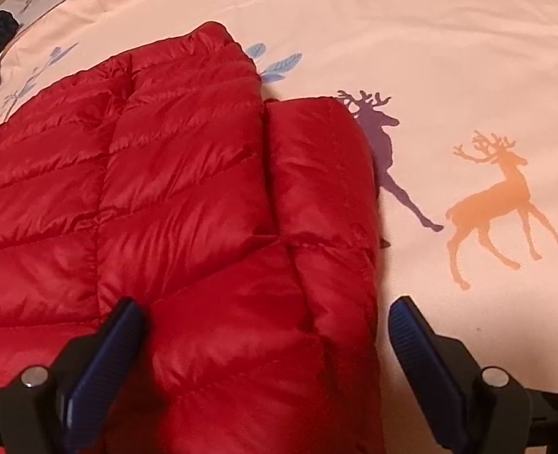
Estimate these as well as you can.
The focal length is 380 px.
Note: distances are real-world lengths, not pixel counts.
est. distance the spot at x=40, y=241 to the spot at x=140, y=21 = 47.4 cm
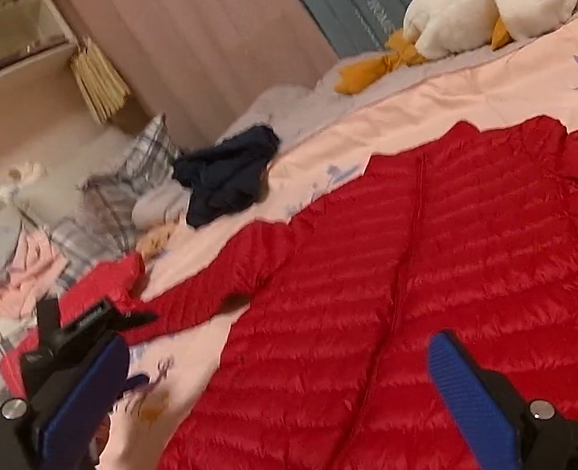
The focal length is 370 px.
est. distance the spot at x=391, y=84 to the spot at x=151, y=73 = 135.9 cm
